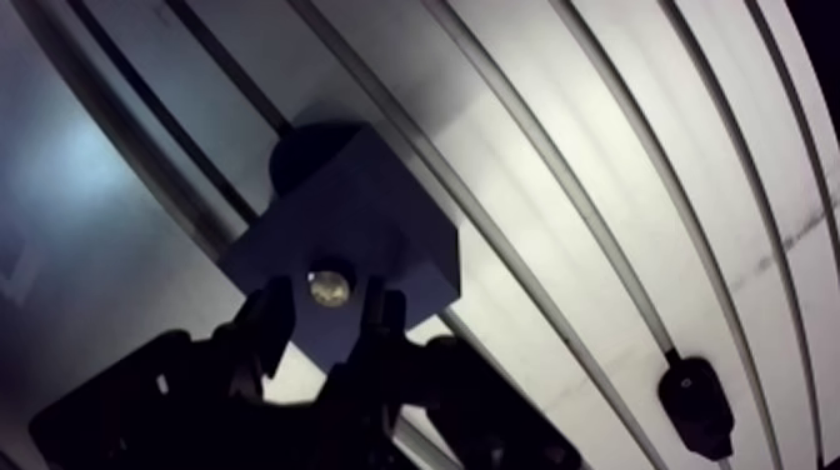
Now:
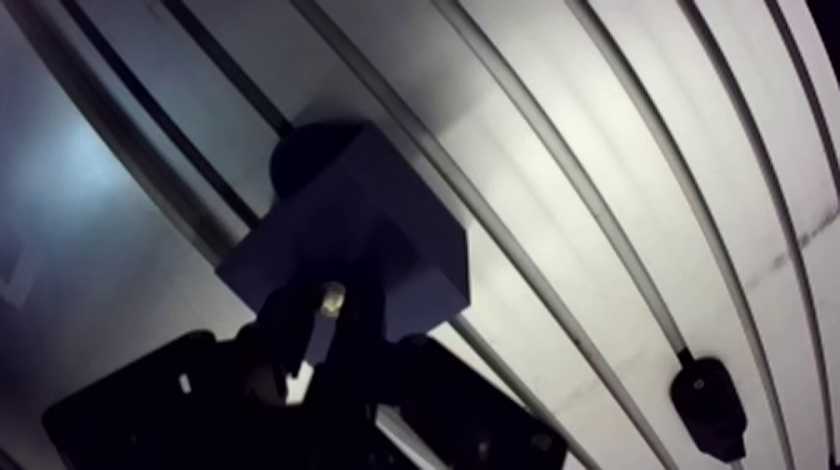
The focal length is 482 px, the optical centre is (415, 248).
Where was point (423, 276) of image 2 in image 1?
[416, 271]
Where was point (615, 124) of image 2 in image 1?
[603, 128]
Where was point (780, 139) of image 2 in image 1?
[765, 144]
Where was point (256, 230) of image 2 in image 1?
[255, 227]
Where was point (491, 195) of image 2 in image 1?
[483, 196]
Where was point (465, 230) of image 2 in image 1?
[457, 228]
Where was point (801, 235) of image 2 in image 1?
[786, 238]
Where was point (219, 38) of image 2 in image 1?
[222, 40]
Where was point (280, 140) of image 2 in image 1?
[280, 140]
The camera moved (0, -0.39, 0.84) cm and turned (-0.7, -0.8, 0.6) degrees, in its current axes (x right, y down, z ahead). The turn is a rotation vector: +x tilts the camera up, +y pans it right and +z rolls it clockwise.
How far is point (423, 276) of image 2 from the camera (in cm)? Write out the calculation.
Same point in image 1: (416, 271)
Lens distortion: small
With the camera's turn undone = (416, 271) rotated by (0.7, 0.8, -0.6) degrees = (423, 265)
Parallax in y = 265 - 276 = -11 px
Pixels from centre = 265 - 248 = 17 px
Depth = (focal length · move down - pixels from centre · move ahead) / parallax = (482 · (-0.39) - 17 · 0.84) / (-11) = (-187.98 - 14.28) / (-11) = -202.26 / (-11) = 18.4 cm
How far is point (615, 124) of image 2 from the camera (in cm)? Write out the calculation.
Same point in image 1: (603, 128)
Lens distortion: too large to triangulate
Depth ≈ 21.4 cm
